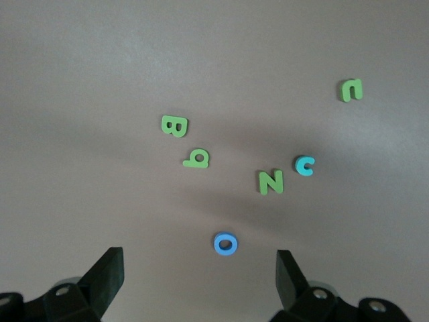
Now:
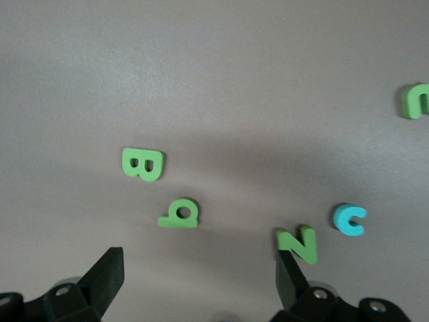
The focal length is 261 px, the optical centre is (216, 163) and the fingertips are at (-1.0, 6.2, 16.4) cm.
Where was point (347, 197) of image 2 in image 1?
[304, 151]
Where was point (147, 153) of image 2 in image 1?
[178, 119]
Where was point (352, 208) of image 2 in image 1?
[307, 158]
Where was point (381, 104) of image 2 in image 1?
[327, 92]
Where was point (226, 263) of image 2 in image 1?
[226, 192]
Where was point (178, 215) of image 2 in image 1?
[196, 159]
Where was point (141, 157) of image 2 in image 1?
[174, 121]
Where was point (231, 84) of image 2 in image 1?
[232, 76]
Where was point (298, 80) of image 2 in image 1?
[275, 74]
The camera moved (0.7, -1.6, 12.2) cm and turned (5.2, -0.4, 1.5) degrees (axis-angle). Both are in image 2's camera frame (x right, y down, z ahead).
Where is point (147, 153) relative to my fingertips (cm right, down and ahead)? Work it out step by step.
Same point in image 1: (178, 119)
Lens distortion: small
Corrected for the turn = (178, 119) rotated by (-5.2, 0.4, -1.5) degrees = (179, 144)
Shift in x = 179 - 147 = 32 px
Pixels from centre = 179 - 216 = -37 px
Depth = (focal length × move right - pixels from centre × move ahead) / shift = (261 × 0.7 - (-37) × 12.2) / 32 = (182.7 - (-451.4)) / 32 = 634.1 / 32 = 19.8 cm
Right of the camera = (x - centre x) × depth / focal length = (147 - 216) × 19.8 / 261 = -5.2 cm
Down from the camera = (y - centre y) × depth / focal length = (153 - 163) × 19.8 / 261 = -0.8 cm
From the fingertips = (right, down, depth) - fingertips = (-5.2, -0.8, 19.8) - (-1.0, 6.2, 16.4) = (-4.2, -7.0, 3.4) cm
If I closed now, would that point be between the fingertips? no
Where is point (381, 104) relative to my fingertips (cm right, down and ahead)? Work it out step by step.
Same point in image 1: (327, 92)
Lens distortion: small
Corrected for the turn = (327, 92) rotated by (-5.2, 0.4, -1.5) degrees = (325, 114)
Shift in x = 325 - 381 = -56 px
Pixels from centre = 325 - 216 = 109 px
Depth = (focal length × move right - pixels from centre × move ahead) / shift = (261 × 0.7 - 109 × 12.2) / (-56) = (182.7 - 1329.8) / (-56) = -1147.1 / (-56) = 20.5 cm
Right of the camera ≈ 13.1 cm
Down from the camera ≈ -4.7 cm
From the fingertips = (right, down, depth) - fingertips = (13.1, -4.7, 20.5) - (-1.0, 6.2, 16.4) = (14.1, -10.9, 4.1) cm
If I closed now, would that point be between the fingertips? no
